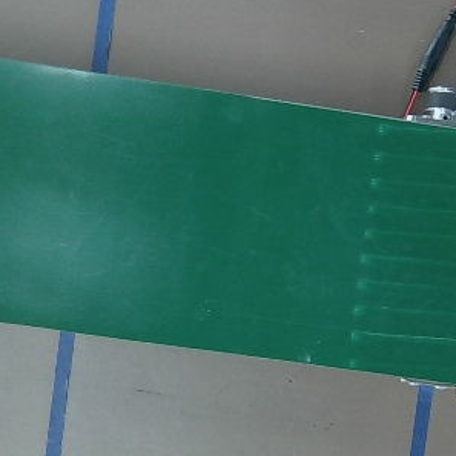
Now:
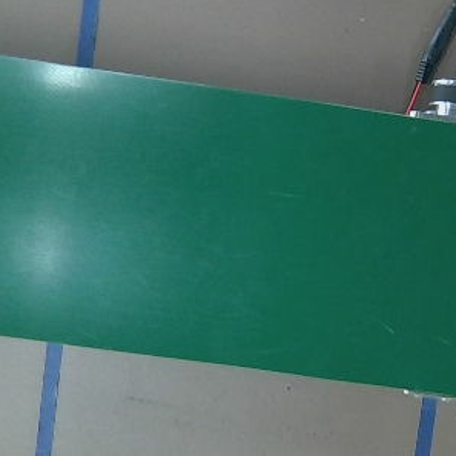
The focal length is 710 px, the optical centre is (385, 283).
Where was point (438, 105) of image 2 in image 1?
[433, 110]
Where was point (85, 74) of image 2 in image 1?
[102, 79]
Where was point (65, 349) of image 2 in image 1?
[75, 342]
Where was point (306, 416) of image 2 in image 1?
[307, 408]
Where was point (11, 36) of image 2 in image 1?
[30, 44]
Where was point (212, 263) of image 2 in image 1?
[220, 257]
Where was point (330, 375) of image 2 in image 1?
[331, 364]
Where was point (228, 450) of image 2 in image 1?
[231, 440]
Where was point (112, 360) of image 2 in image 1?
[122, 352]
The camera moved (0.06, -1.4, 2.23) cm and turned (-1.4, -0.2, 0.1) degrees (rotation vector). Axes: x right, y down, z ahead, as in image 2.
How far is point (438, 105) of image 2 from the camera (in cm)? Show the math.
Same point in image 1: (433, 110)
Lens distortion: small
Corrected for the turn = (433, 110) rotated by (1.4, 0.2, -0.1) degrees = (435, 91)
Parallax in y = 91 − 105 = -14 px
Pixels from centre = 91 − 283 = -192 px
Depth = (focal length × move down − pixels from centre × move ahead) / parallax = (710 × (-1.4) − (-192) × 2.23) / (-14) = (-994 − (-428.16)) / (-14) = -565.84 / (-14) = 40.4 cm
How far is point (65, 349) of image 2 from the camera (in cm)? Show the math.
Same point in image 1: (75, 342)
Lens distortion: small
Corrected for the turn = (75, 342) rotated by (1.4, 0.2, -0.1) degrees = (79, 325)
Parallax in y = 325 − 349 = -24 px
Pixels from centre = 325 − 283 = 42 px
Depth = (focal length × move down − pixels from centre × move ahead) / parallax = (710 × (-1.4) − 42 × 2.23) / (-24) = (-994 − 93.66) / (-24) = -1087.66 / (-24) = 45.3 cm
